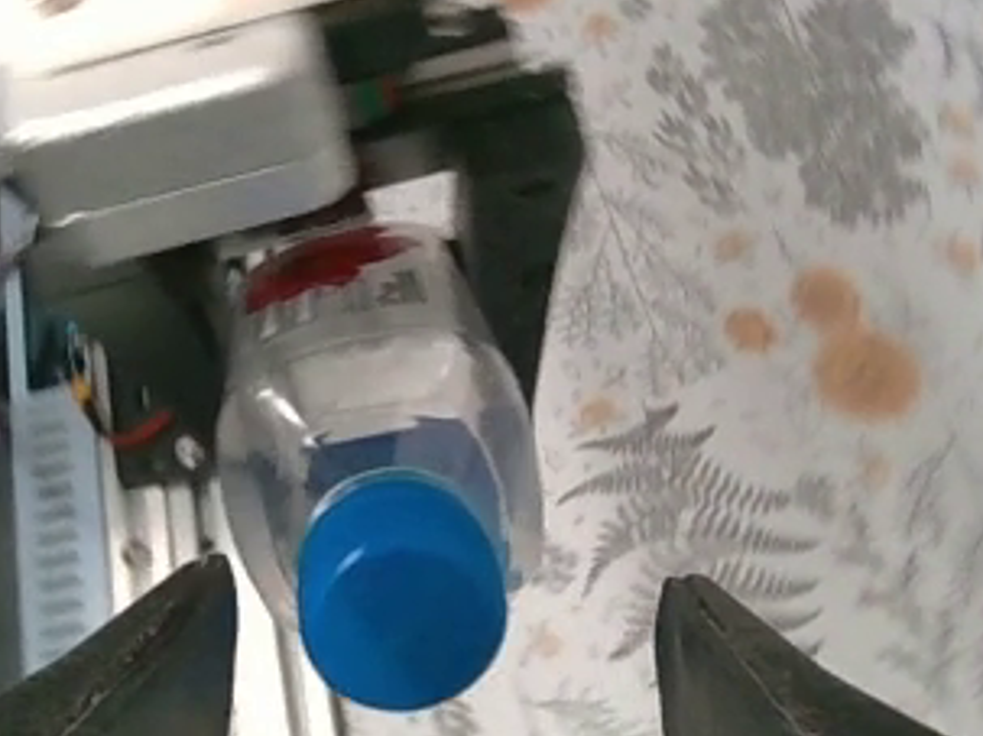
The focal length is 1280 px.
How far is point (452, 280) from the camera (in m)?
0.254
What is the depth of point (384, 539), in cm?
17.6
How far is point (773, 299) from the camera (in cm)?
59.1
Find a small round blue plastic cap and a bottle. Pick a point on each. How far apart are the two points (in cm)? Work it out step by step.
Small round blue plastic cap: pixel (400, 569), depth ≈ 17.7 cm
Bottle: pixel (377, 478), depth ≈ 19.0 cm
Gap across the image ≈ 1.3 cm
Depth gap = 19.0 - 17.7 = 1.3 cm
Distance = √(gap across the image² + depth gap²) = √(1.3² + 1.3²) = 1.8 cm
